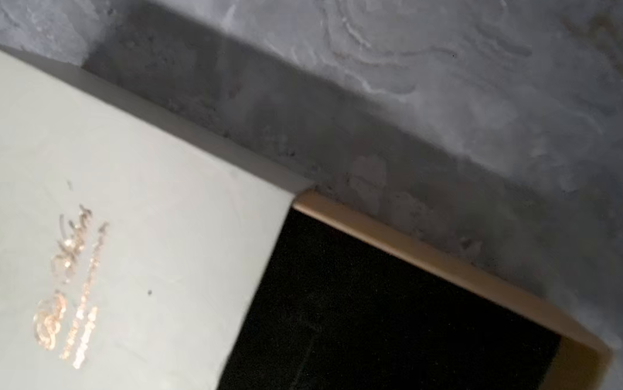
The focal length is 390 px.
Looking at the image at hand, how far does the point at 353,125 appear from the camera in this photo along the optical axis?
12.0 centimetres

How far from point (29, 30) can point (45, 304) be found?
0.089 m

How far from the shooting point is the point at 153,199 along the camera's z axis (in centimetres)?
9.4

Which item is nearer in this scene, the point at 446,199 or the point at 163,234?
the point at 163,234

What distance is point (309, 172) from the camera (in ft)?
0.402

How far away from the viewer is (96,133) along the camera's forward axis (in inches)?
3.75

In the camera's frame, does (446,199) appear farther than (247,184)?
Yes

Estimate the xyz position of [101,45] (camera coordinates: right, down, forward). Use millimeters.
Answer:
(-70, -46, 130)

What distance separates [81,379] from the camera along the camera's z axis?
0.102 m

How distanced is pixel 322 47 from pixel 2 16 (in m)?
0.113

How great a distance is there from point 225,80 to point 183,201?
0.047m

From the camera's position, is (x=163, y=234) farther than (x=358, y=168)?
No

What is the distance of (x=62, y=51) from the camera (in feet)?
0.434

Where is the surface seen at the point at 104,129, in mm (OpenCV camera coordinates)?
(-51, -15, 95)

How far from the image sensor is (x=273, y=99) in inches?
4.82

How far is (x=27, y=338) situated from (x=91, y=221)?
0.038m

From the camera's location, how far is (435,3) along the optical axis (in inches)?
4.46

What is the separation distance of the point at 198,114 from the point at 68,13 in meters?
0.055

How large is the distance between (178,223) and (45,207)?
37 millimetres

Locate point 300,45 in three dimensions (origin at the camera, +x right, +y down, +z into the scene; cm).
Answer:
(-0.4, -4.2, 12.0)

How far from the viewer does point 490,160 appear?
114 millimetres
